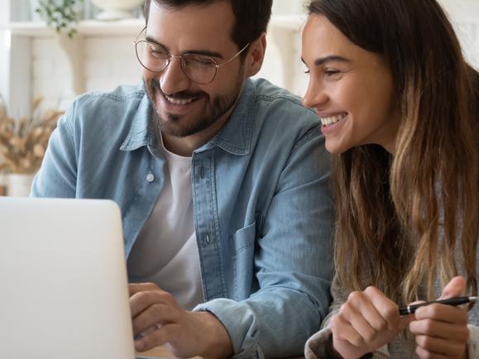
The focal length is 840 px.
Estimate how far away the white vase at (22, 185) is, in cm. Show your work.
Edge pixels: (7, 185), (31, 185)
True size ~ 7.5 cm
Size in the image = 31 - 7 = 24 px
Depth = focal length * true size / size in the image = 840 * 7.5 / 24 = 262.5 cm
